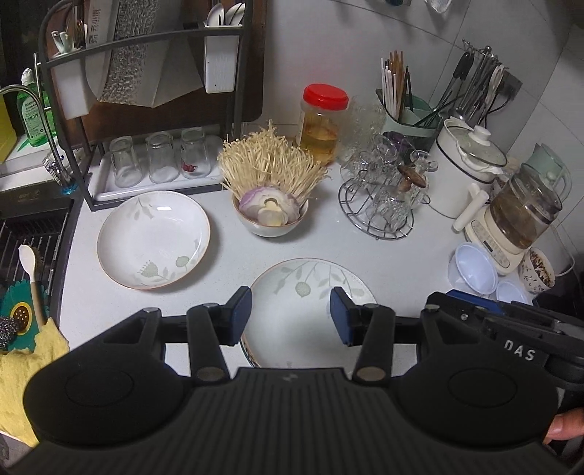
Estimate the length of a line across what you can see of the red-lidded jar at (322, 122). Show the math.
Physical size ≈ 8.4 cm
Edge pixels: (299, 117), (339, 127)
Apparent size = √((339 - 299)² + (127 - 117)²) = 41 px
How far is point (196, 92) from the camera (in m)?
0.41
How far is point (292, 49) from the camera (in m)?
0.46
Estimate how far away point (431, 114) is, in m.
0.58
